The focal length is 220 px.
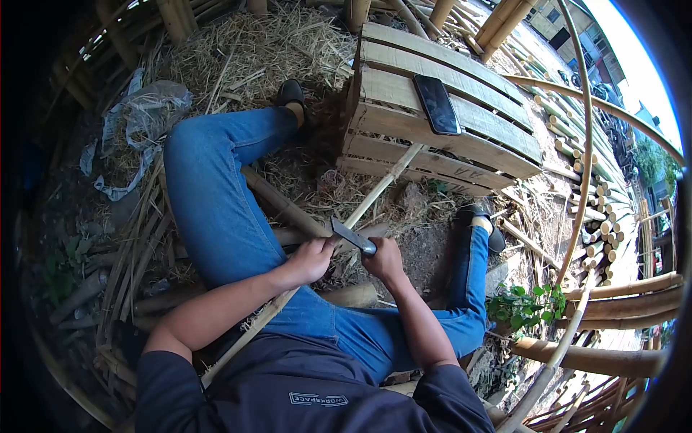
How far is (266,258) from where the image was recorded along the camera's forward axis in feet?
1.20

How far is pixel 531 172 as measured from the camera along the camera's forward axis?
50.9cm

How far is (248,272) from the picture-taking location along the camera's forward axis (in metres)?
0.34

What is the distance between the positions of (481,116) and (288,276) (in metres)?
0.56

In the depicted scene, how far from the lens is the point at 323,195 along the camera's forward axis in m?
0.68

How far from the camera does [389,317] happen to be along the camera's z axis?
18.31 inches

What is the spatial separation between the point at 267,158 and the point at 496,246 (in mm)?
946

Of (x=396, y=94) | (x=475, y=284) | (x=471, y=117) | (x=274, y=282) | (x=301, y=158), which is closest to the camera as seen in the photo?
(x=274, y=282)

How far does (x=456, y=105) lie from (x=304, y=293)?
0.54 m

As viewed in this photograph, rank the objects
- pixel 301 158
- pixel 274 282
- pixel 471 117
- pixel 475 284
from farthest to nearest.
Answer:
1. pixel 301 158
2. pixel 475 284
3. pixel 471 117
4. pixel 274 282

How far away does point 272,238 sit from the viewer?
386mm

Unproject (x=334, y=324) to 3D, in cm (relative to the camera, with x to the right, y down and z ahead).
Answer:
(-3.6, 20.5, 41.9)

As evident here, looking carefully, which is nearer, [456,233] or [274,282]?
[274,282]

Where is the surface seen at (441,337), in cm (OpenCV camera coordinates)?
(19.0, 24.3, 39.9)

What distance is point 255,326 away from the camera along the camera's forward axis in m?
0.34

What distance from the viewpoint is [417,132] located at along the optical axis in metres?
0.45

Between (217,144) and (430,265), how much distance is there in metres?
0.70

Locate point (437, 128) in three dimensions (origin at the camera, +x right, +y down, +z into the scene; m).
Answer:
(0.171, -0.189, 0.388)

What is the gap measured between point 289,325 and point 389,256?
0.25m

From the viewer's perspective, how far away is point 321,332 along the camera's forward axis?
387mm

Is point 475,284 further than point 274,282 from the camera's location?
Yes

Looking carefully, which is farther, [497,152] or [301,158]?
[301,158]

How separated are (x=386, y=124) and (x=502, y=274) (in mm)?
762
